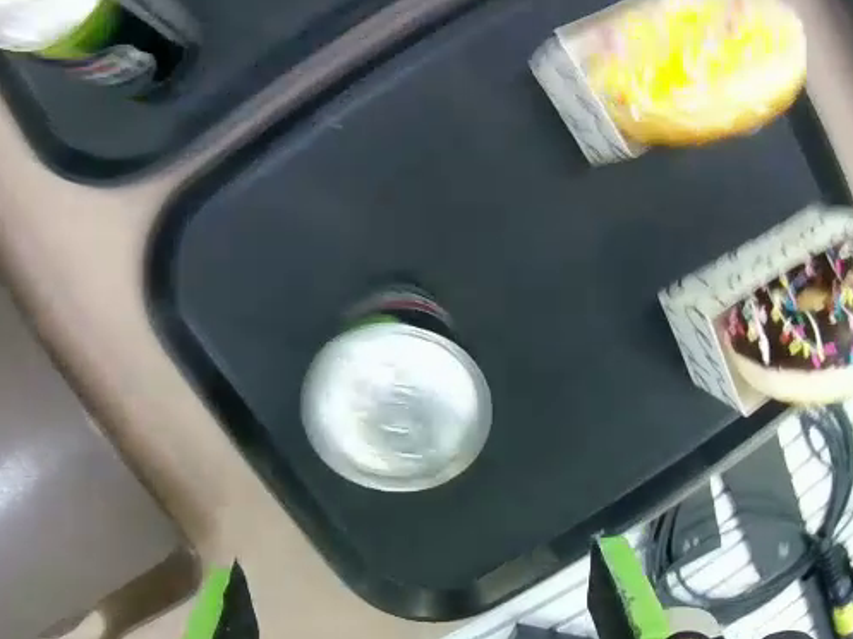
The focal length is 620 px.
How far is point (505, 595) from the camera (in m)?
0.33
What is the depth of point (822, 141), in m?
0.26
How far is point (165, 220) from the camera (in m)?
0.28
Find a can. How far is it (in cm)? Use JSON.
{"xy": [397, 395], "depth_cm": 18.2}
